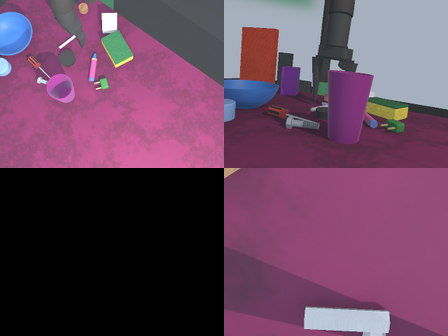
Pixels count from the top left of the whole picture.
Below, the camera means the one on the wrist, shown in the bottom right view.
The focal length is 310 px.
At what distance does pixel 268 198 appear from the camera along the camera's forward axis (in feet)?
0.352

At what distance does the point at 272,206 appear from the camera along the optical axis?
10.8 centimetres

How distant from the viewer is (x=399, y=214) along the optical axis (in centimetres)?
11.0

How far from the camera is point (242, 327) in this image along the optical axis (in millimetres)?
131

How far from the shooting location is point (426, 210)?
10.9cm

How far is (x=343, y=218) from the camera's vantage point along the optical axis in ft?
0.362
